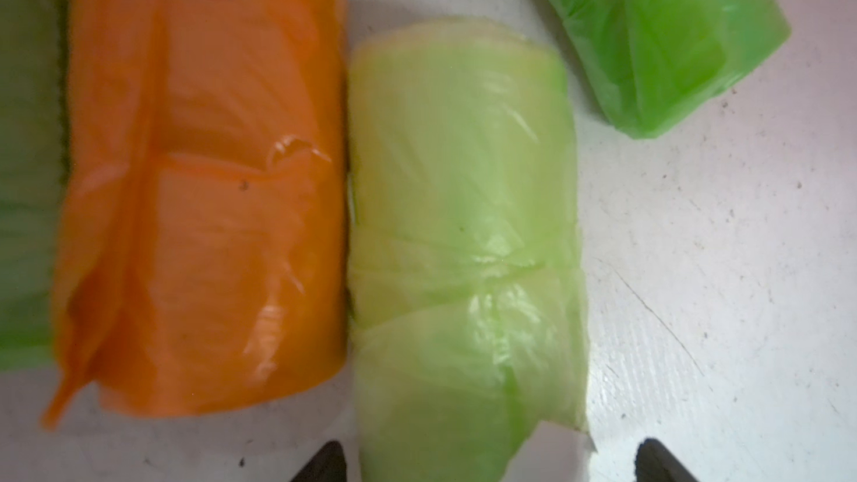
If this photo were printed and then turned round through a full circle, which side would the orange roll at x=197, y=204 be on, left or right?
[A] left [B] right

A

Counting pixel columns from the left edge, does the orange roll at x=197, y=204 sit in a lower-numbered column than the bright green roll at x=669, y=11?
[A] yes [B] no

A

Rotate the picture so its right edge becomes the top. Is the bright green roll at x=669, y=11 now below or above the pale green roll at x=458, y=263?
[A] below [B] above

B

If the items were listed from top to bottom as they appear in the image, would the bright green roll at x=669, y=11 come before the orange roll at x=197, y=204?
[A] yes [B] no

A

